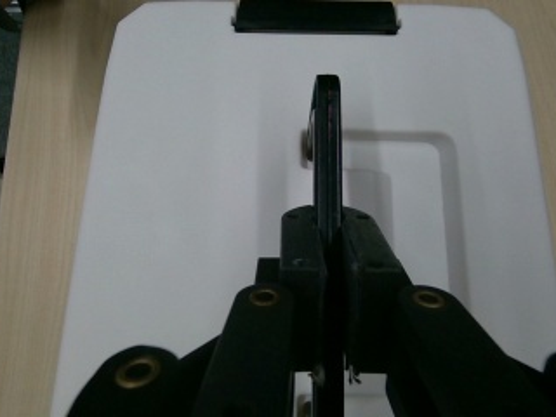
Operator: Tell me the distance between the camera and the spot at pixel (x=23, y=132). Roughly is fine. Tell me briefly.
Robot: Maybe 324 millimeters.
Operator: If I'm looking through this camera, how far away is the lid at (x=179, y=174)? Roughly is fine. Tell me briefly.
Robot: 135 millimeters from the camera.
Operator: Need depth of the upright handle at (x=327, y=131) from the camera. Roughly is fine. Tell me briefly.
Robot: I'd estimate 97 millimeters.
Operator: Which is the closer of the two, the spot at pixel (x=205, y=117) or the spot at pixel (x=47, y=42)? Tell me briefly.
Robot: I'd say the spot at pixel (x=205, y=117).
